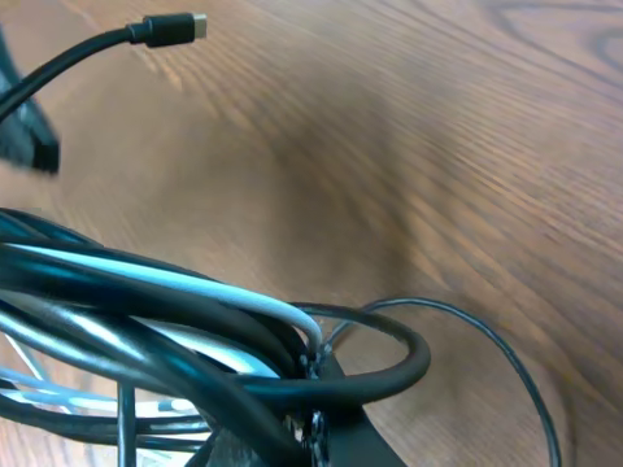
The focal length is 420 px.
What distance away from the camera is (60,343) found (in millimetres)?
66

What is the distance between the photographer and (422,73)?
380mm

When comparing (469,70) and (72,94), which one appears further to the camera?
(72,94)

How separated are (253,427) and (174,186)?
0.350 m

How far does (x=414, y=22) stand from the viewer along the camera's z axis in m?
0.416

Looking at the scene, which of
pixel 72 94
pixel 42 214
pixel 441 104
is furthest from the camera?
pixel 72 94

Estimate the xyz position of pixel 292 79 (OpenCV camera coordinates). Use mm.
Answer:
(-19, -154, 419)

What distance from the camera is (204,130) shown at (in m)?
0.413

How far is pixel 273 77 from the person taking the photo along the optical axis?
428 millimetres

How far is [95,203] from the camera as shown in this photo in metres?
0.401

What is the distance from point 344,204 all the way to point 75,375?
24.5 centimetres

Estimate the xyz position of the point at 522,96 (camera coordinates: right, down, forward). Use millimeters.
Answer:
(167, -109, 342)

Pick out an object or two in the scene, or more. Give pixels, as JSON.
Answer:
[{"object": "cords", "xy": [109, 292]}]

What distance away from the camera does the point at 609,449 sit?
0.221m

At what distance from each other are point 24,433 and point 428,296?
310 millimetres

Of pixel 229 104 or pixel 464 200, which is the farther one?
pixel 229 104

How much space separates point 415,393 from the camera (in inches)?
9.99

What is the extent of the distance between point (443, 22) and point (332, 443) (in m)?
0.433
